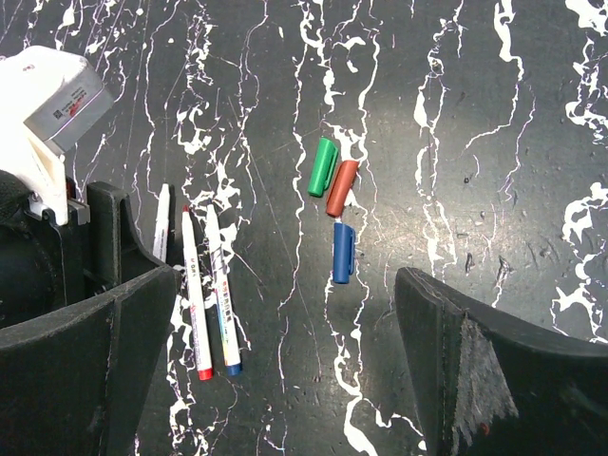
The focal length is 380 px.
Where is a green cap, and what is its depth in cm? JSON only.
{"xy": [324, 166], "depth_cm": 27.2}
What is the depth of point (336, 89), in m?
0.287
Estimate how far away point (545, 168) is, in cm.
24.6
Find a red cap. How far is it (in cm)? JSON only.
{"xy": [341, 187], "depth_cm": 26.5}
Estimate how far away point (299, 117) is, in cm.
29.1
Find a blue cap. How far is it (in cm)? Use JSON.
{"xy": [344, 252], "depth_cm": 26.0}
